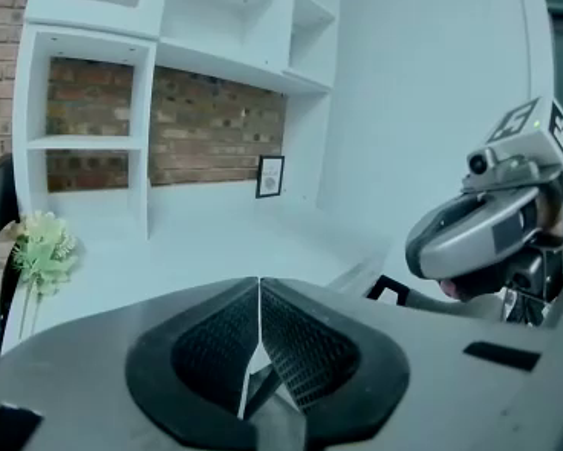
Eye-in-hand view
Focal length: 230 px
Q1. How far does the camera sit from the spot at (192, 55)?
A1. The spot at (192, 55) sits about 462 mm away.

Q2. What's the camera depth reading for the spot at (366, 233)?
A2. It's 834 mm away.

Q3. Camera-to-spot at (227, 142) range?
A3. Approximately 909 mm.

Q4. Compute the depth of the spot at (315, 97) in camera coordinates.
A4. Its depth is about 857 mm.

Q5. How distant is the spot at (366, 233) from the spot at (436, 9)?
A5. It comes to 794 mm.

Q6. quick check: the spot at (263, 78) or the spot at (201, 277) closer to cam?
A6. Going with the spot at (201, 277).

Q7. What's the camera's distance to the spot at (436, 9)?
A7. It's about 459 mm away.

